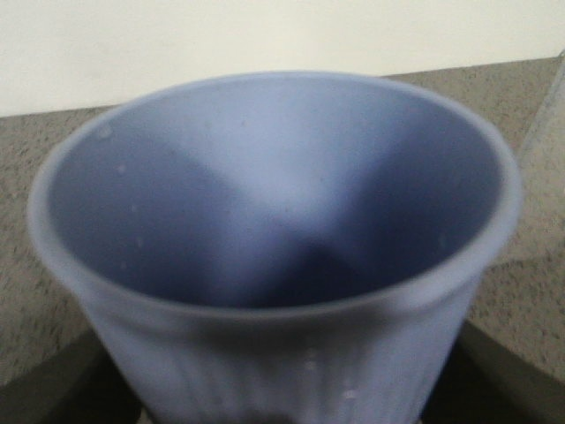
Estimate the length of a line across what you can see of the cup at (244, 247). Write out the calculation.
Physical size ≈ 6.8 cm
Opposite edges: (35, 247), (500, 247)
Size in the image = 500 − 35 = 465 px
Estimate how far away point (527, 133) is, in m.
0.303
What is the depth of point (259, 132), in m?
0.115
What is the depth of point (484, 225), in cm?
7.0
